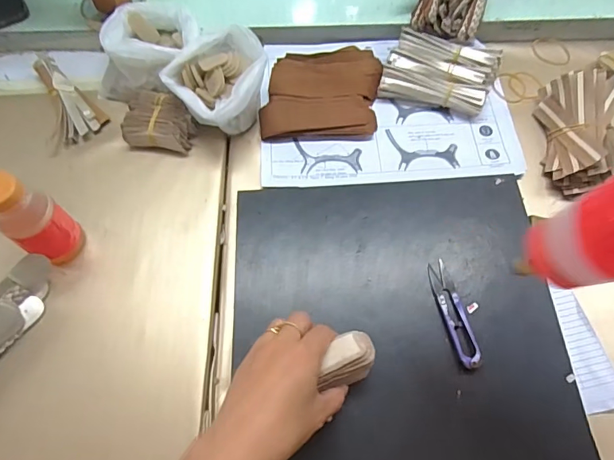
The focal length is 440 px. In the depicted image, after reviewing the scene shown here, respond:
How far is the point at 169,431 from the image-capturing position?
0.388m

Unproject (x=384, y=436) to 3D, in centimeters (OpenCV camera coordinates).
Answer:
(6.5, 17.5, 36.8)

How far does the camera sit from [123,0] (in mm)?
539

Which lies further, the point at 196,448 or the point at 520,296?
the point at 520,296

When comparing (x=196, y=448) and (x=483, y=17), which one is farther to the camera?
(x=483, y=17)

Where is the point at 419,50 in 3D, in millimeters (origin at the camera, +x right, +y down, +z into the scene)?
(140, -222, 540)

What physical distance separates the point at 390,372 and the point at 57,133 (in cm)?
45.9

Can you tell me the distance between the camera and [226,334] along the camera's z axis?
0.430 m

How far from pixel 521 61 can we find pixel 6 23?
67.0 cm

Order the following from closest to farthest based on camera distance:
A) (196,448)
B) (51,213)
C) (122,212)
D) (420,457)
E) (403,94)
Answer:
(196,448) → (420,457) → (51,213) → (122,212) → (403,94)

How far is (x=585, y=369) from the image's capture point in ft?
1.320

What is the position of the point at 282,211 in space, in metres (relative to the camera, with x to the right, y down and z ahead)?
(-0.026, -0.019, 0.457)

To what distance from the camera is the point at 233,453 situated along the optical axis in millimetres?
279

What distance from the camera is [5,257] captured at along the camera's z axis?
1.517ft

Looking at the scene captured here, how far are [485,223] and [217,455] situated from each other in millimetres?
332

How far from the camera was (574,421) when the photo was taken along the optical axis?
36.3cm

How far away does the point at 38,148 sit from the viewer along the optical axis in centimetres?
50.5

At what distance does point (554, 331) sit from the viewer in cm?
40.0

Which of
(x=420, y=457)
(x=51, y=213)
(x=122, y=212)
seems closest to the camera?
(x=420, y=457)

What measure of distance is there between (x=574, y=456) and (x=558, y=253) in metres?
0.214

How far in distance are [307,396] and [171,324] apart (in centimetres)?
18.1

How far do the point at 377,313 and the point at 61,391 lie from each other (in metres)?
0.302

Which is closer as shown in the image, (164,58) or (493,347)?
(493,347)
